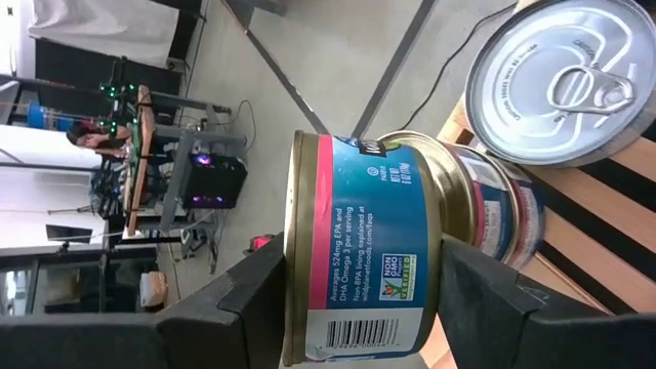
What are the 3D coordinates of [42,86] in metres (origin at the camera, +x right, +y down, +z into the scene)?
(-3.337, -1.170, 3.803)

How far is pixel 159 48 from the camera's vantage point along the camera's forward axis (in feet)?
15.16

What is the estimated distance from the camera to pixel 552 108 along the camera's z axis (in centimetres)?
16.4

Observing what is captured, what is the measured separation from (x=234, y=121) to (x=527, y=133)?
3.41 metres

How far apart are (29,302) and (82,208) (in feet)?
4.80

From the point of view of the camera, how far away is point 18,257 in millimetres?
3924

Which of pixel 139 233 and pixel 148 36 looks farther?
pixel 148 36

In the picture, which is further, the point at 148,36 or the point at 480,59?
the point at 148,36

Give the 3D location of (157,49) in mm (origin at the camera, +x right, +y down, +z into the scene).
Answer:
(-2435, -1936, 4621)

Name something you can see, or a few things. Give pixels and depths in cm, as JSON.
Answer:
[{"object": "held blue-and-pink tin", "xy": [364, 262], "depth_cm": 9.2}, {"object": "gold-lidded tin", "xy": [482, 196], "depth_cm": 14.7}]

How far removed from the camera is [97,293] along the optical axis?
4.40m

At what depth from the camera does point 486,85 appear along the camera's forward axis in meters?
0.19

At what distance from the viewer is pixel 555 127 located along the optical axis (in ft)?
0.54

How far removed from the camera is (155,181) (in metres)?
3.49

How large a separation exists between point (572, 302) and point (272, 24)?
3.11 metres

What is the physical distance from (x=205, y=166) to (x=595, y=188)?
2941 millimetres

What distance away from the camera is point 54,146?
3.30 metres

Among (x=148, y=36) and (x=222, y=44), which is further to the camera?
(x=148, y=36)
